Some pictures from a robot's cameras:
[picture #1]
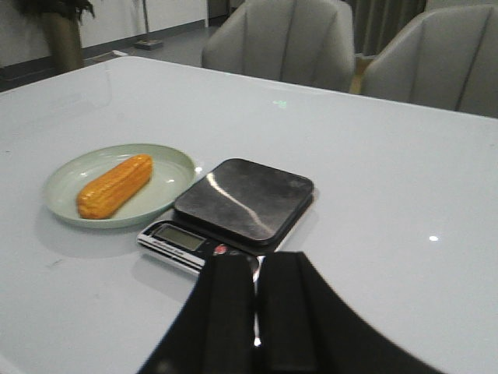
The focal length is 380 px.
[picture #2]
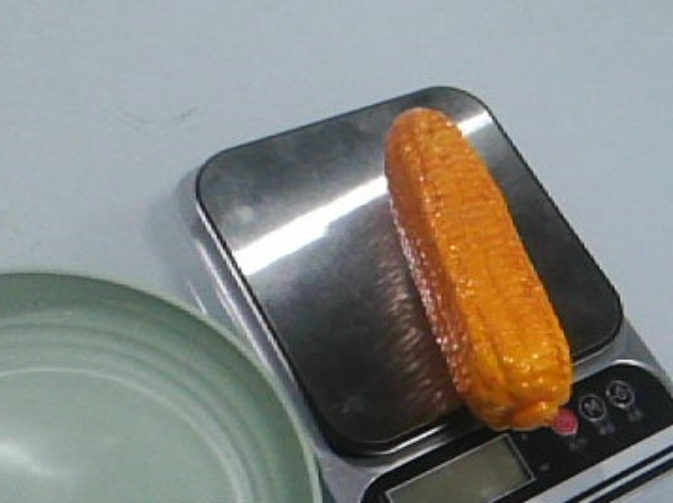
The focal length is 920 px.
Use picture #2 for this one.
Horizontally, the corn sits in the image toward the right.
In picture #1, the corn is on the left.
